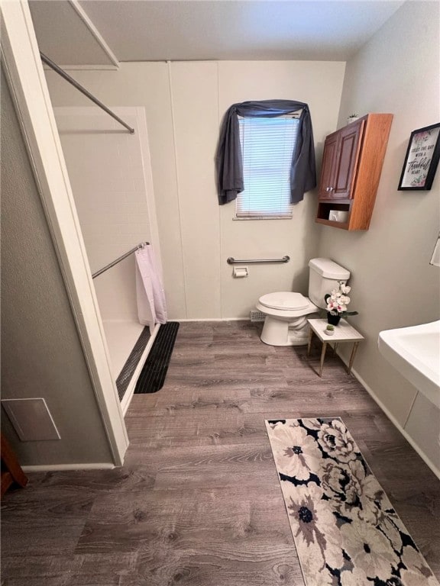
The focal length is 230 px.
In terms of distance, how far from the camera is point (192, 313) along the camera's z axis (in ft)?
8.59

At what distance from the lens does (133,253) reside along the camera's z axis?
229 centimetres

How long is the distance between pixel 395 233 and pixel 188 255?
5.67 ft

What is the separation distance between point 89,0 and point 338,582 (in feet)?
9.71

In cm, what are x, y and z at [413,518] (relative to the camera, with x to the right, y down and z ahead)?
(85, 99, 99)

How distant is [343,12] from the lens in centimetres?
136

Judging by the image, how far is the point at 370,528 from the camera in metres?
0.96

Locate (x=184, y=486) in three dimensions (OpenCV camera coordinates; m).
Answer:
(-0.17, 0.95, 1.11)

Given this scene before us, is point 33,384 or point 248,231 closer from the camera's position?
point 33,384

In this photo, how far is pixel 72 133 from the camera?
206 centimetres

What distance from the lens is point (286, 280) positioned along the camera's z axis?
2.50 meters

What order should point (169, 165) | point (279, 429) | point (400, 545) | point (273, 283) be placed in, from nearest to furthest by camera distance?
point (400, 545) < point (279, 429) < point (169, 165) < point (273, 283)

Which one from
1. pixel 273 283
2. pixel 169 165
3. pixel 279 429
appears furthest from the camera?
pixel 273 283

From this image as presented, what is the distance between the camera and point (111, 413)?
3.69 feet

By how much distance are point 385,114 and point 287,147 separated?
831mm

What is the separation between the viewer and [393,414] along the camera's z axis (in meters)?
1.42

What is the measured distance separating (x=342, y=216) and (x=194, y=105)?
1565 mm

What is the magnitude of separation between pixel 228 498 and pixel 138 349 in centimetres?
139

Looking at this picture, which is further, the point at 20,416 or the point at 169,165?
the point at 169,165

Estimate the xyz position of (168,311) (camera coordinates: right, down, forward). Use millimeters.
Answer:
(-598, 217, 2625)

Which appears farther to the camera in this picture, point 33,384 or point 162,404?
point 162,404

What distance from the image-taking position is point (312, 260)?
2111 millimetres

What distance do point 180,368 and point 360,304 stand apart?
59.3 inches
